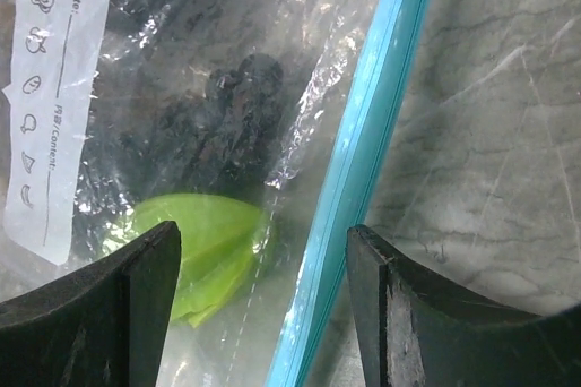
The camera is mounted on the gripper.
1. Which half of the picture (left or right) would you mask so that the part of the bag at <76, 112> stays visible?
right
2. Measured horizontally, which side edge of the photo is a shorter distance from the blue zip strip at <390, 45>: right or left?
right
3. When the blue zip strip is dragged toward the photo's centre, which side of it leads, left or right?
left
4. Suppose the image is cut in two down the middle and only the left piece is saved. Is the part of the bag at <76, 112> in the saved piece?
yes
